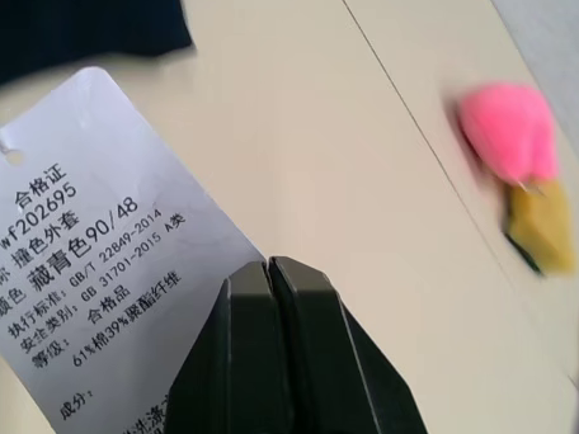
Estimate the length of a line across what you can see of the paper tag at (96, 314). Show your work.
Physical size: about 5.1 cm
Opposite edges: (15, 370), (231, 222)
Size in the image = sqrt((231 - 15)^2 + (370 - 222)^2) = 262 px
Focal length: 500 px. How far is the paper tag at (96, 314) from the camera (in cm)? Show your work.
Depth = focal length * physical size / size in the image = 500 * 5.1 / 262 = 9.7 cm
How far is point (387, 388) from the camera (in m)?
0.065
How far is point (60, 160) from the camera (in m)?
0.103
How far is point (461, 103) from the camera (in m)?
0.433
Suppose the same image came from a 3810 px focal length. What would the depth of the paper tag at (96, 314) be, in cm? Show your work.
Depth = focal length * physical size / size in the image = 3810 * 5.1 / 262 = 74.2 cm
